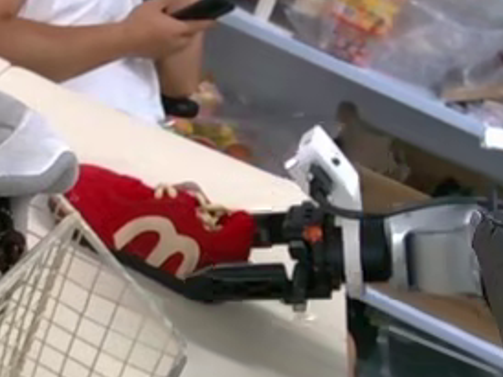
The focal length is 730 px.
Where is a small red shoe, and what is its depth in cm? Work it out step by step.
Location: (167, 228)
Edge pixels: (148, 272), (166, 187)
Apparent size = √((166 - 148)² + (272 - 187)²) = 87 px
True size ≈ 6.4 cm
Distance from the camera = focal length · true size / apparent size = 730 · 6.4 / 87 = 53.7 cm
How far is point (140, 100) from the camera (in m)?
1.120
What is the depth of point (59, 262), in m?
0.304
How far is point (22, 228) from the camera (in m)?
0.276
